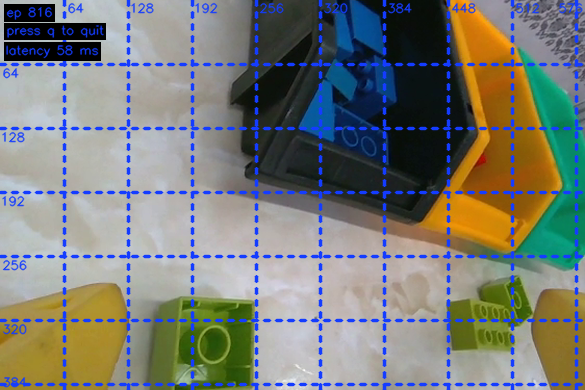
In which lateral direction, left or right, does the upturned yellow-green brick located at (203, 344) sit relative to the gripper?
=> left
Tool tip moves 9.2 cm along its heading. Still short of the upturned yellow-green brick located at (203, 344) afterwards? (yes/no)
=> no
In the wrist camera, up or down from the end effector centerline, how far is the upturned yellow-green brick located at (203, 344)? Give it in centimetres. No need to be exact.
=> 6 down
